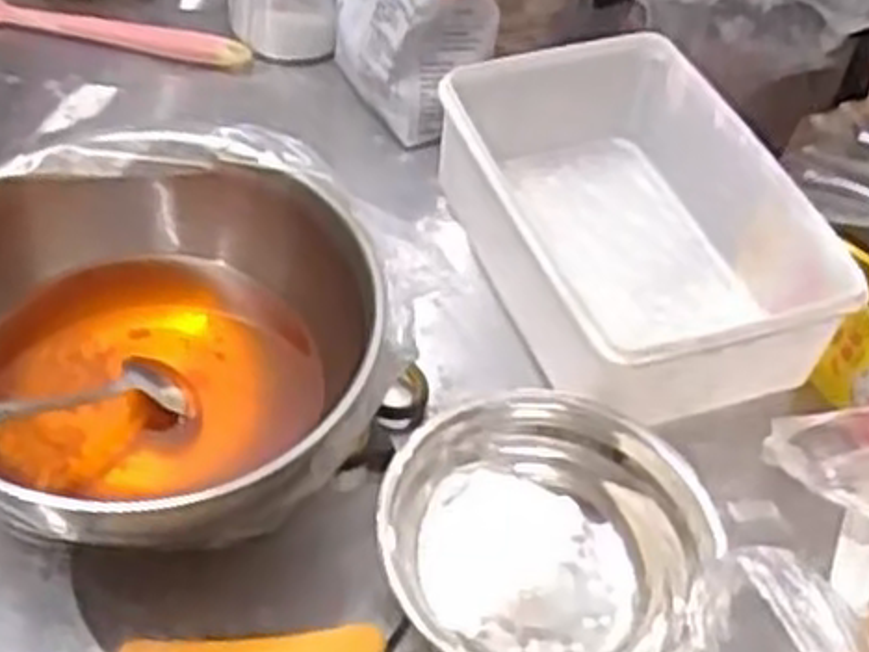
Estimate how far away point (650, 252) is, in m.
0.635
